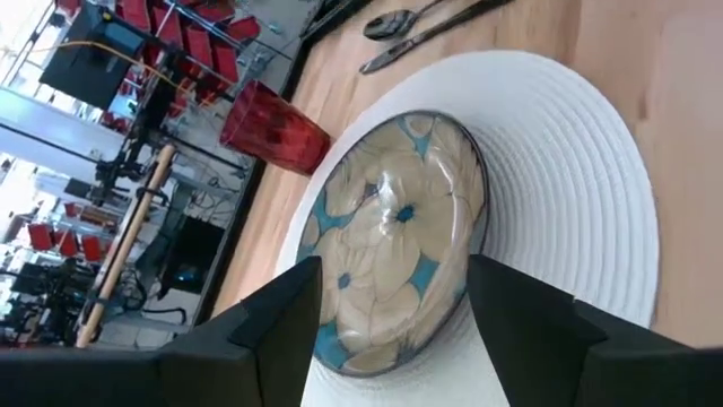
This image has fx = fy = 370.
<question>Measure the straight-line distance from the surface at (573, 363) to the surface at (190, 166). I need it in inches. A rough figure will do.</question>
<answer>~125 in</answer>
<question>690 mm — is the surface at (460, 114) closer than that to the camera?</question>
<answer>Yes</answer>
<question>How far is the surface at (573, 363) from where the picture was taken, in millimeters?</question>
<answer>61 mm, roughly.</answer>
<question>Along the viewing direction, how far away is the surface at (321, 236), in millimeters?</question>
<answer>It's roughly 376 mm from the lens.</answer>
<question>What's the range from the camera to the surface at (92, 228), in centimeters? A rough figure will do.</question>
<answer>It's roughly 294 cm from the lens.</answer>
